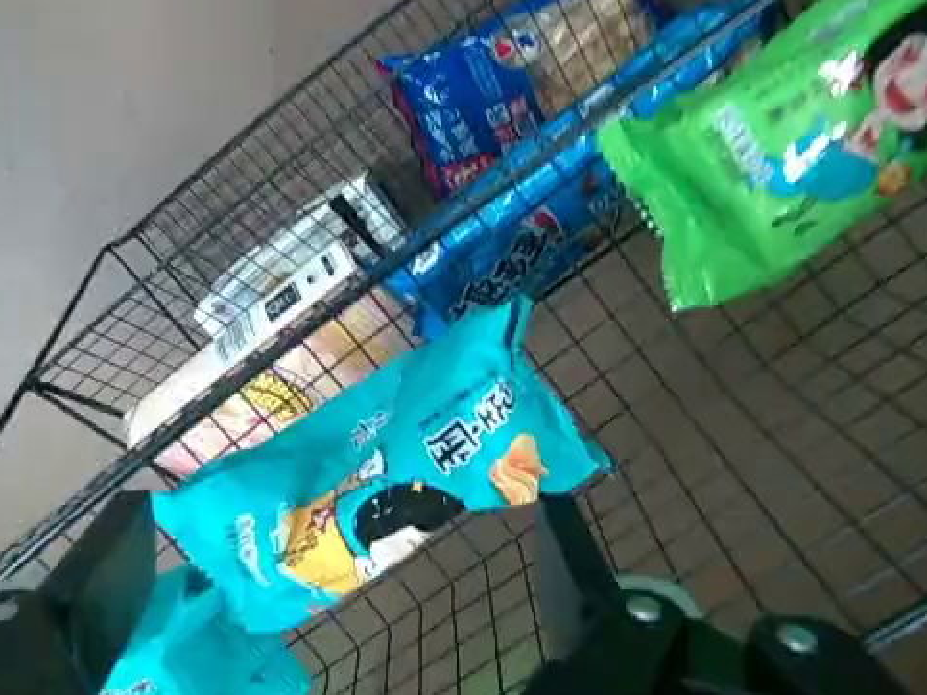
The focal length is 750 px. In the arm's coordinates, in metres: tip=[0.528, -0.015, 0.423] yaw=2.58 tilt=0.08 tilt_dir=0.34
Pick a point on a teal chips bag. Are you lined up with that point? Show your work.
Teal chips bag: pixel (390, 484)
Spot straight below the gripper: (366, 424)
Error right in the image ≈ 0.008 m
Error up in the image ≈ -0.007 m
Image right, in the arm's axes = (cos(yaw), sin(yaw)) = (cos(2.58), sin(2.58)) = (-0.846, 0.533)
Image up, in the arm's axes = (-sin(yaw), cos(yaw)) = (-0.533, -0.846)
Move = error right × image right + error up × image up = 0.008 × (-0.846, 0.533) + (-0.007) × (-0.533, -0.846) = (-0.003, 0.010) m
Goal = tip + move = (0.528, -0.015) + (-0.003, 0.010) = (0.525, -0.005) m
Length of the move = √((-0.003)² + 0.010²) = 0.010 m
Lined up (within 0.02 m)? 0.010 < 0.02, so yes
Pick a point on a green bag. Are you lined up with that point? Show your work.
Green bag: pixel (822, 131)
Spot straight below the gripper: (366, 424)
Error right in the image ≈ 0.103 m
Error up in the image ≈ 0.077 m
Image right, in the arm's axes = (cos(yaw), sin(yaw)) = (cos(2.58), sin(2.58)) = (-0.846, 0.533)
Image up, in the arm's axes = (-sin(yaw), cos(yaw)) = (-0.533, -0.846)
Move = error right × image right + error up × image up = 0.103 × (-0.846, 0.533) + 0.077 × (-0.533, -0.846) = (-0.128, -0.010) m
Goal = tip + move = (0.528, -0.015) + (-0.128, -0.010) = (0.400, -0.025) m
Length of the move = √((-0.128)² + (-0.010)²) = 0.128 m
Lined up (within 0.02 m)? 0.128 ≥ 0.02, so no
